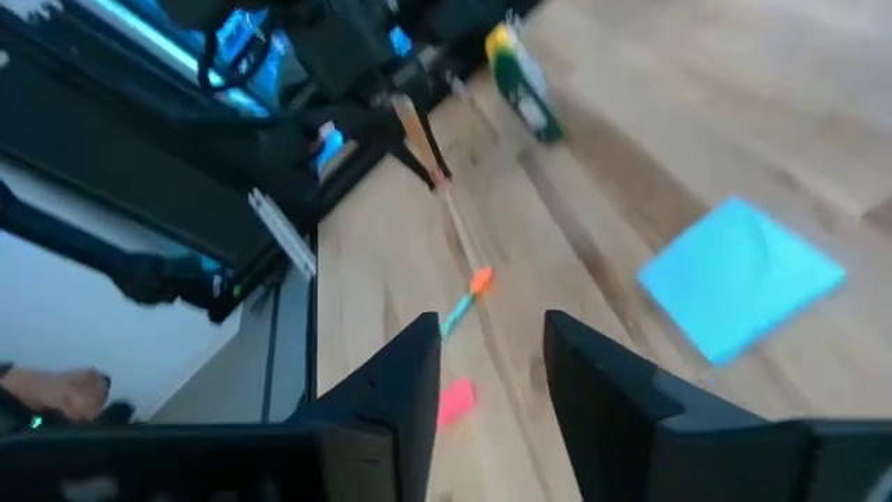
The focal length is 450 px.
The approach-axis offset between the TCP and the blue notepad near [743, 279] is 13.3 centimeters.
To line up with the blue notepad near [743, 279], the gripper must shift right.
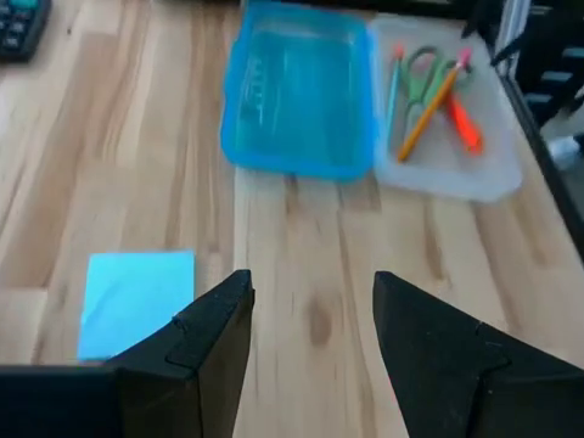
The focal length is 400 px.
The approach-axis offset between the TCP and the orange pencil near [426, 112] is 33.1 centimeters.
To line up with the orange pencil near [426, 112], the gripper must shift right.
